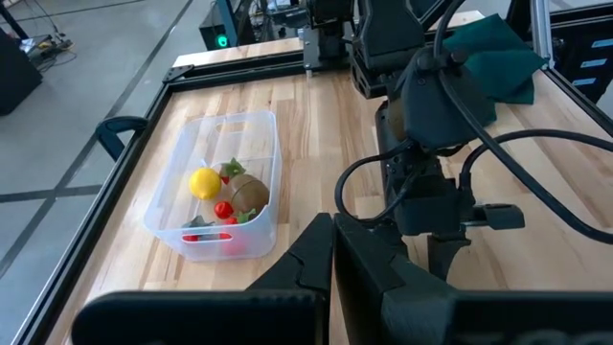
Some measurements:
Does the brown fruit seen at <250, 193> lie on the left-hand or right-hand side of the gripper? Left for the brown fruit seen at <250, 193>.
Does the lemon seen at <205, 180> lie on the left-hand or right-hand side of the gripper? Left for the lemon seen at <205, 180>.
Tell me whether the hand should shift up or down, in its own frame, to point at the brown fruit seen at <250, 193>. It's down in the gripper's frame.
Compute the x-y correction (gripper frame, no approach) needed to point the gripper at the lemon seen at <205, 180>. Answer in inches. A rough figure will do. The gripper should go 6 inches left and 4 inches down.
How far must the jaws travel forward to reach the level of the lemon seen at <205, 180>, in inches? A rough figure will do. Around 12 inches forward.
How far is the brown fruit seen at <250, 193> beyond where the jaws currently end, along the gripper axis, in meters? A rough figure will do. About 0.27 meters.
